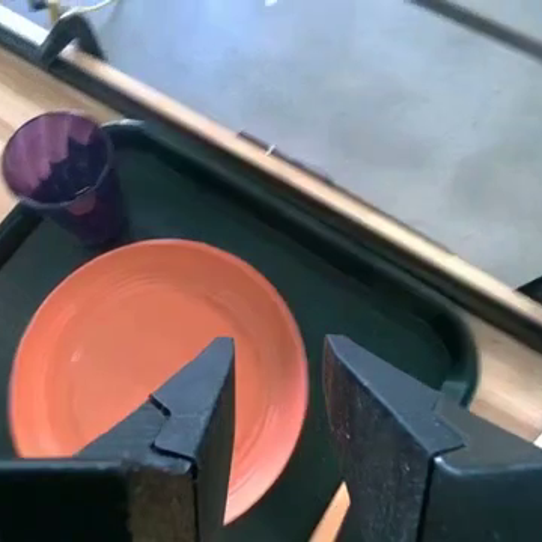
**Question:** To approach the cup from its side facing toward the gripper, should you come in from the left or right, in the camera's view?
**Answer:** Right

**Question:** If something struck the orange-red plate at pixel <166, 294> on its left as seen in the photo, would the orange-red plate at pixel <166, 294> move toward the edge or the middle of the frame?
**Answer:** The middle

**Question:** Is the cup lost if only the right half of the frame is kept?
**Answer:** Yes

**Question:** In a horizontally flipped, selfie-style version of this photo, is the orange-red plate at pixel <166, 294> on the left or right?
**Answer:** Right

